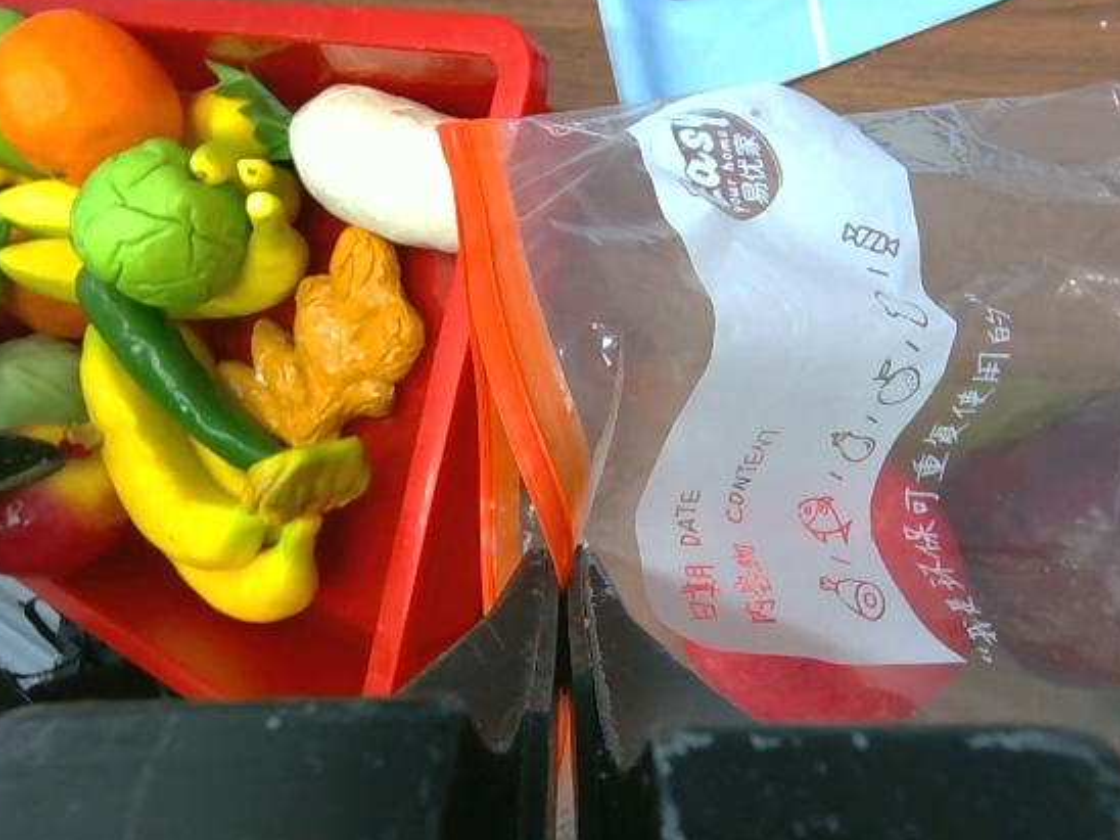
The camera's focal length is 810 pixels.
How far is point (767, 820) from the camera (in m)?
0.03
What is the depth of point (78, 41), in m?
0.34
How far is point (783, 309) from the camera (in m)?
0.20
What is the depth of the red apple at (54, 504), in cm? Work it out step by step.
Actual span ≈ 7.6 cm
Endpoints: (12, 573), (98, 436)
Apparent span = √((98 - 12)² + (573 - 436)²) = 162 px
Depth = focal length · actual span / apparent span = 810 · 7.6 / 162 = 38.0 cm
